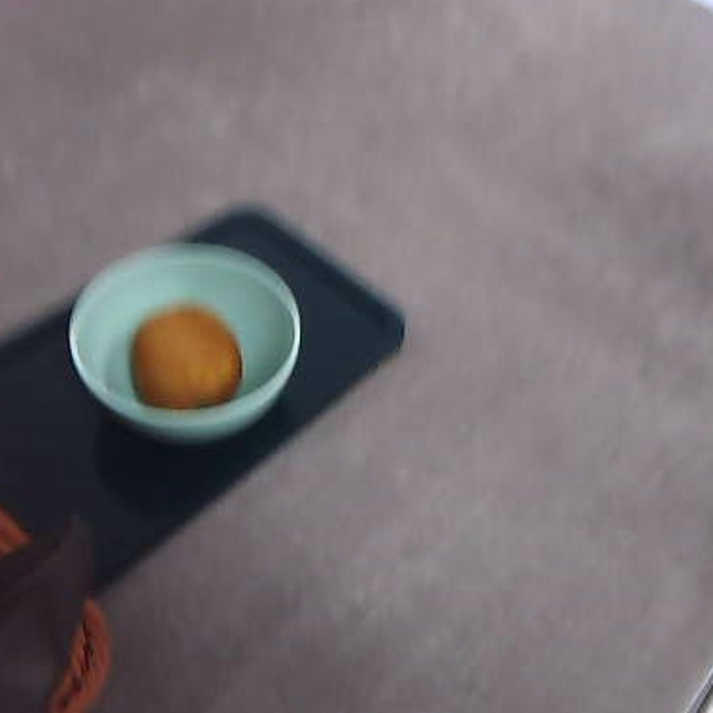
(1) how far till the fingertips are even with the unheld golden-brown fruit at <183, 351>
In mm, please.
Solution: Moving straight along its axis, the tool tip reaches the level of the unheld golden-brown fruit at <183, 351> after 329 millimeters.
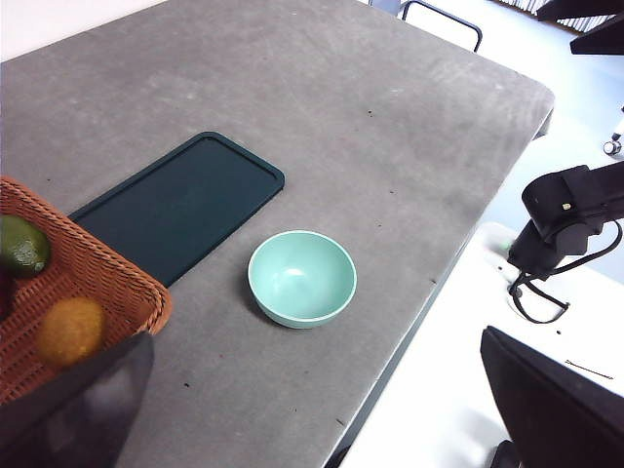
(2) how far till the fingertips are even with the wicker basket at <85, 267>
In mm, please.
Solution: Moving straight along its axis, the tool tip reaches the level of the wicker basket at <85, 267> after 331 millimeters.
